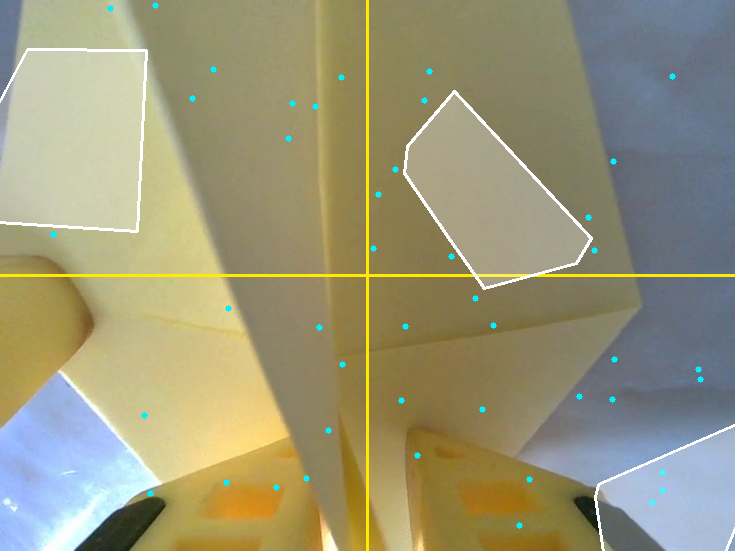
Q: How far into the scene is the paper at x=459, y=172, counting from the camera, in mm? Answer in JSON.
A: {"answer_mm": 67}
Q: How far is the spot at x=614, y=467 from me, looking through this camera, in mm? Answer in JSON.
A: {"answer_mm": 81}
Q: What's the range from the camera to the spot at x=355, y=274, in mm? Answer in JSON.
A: {"answer_mm": 75}
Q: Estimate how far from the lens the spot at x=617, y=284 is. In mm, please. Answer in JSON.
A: {"answer_mm": 69}
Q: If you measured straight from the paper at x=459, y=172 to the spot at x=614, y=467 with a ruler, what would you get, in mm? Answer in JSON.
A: {"answer_mm": 60}
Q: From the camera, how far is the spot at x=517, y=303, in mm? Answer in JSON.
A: {"answer_mm": 71}
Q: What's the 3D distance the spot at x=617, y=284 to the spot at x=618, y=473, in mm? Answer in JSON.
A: {"answer_mm": 37}
